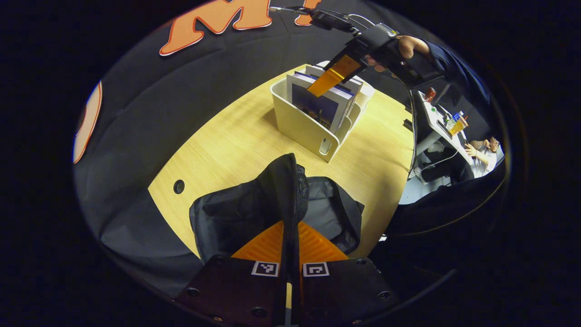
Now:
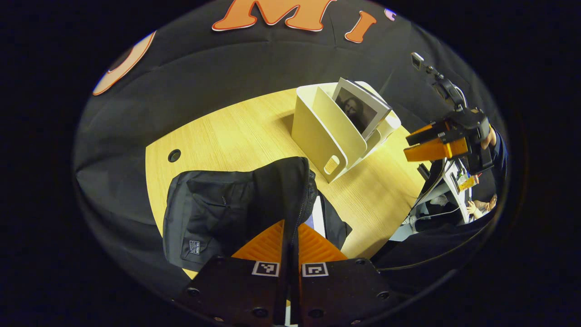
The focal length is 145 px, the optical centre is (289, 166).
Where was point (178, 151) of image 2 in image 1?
[180, 182]
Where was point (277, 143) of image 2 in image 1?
[268, 141]
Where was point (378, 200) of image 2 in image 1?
[377, 164]
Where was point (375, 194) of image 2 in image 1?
[372, 159]
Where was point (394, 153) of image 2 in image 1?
[377, 117]
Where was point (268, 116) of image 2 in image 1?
[250, 118]
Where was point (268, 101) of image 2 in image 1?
[242, 105]
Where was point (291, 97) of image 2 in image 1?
[265, 93]
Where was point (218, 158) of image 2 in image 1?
[221, 173]
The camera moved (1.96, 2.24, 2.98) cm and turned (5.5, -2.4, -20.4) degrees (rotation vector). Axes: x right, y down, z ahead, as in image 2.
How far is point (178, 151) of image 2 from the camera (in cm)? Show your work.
Match in image 1: (180, 182)
Lens distortion: too large to triangulate
Depth ≈ 44.1 cm
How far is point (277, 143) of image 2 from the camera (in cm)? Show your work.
Match in image 1: (268, 141)
Lens distortion: small
Without the rotation = (268, 141) rotated by (-5.5, 2.4, 20.4) degrees = (282, 150)
Parallax in y = 150 - 143 = 7 px, too small to triangulate
Depth ≈ 49.1 cm
